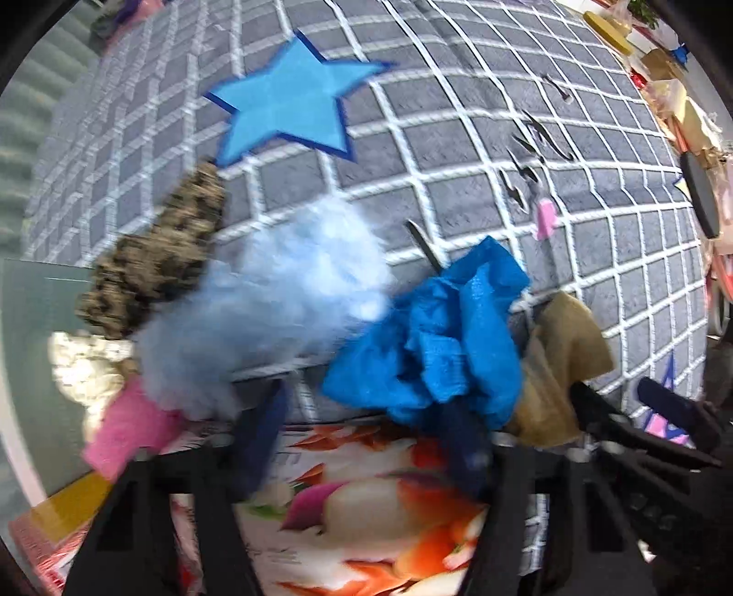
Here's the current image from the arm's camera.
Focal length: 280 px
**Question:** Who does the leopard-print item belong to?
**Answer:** The photo can't tell me who owns it.

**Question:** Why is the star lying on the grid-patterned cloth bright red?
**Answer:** The star isn't red; it's light blue with a darker blue edge.

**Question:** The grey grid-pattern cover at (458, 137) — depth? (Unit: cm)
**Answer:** Approx. 13.0 centimeters.

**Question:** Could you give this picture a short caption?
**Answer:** Gripper over colourful odds and ends on checked cloth

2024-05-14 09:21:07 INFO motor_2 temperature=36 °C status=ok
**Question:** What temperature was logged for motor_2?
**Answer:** 36 °C

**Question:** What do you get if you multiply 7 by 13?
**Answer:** 91

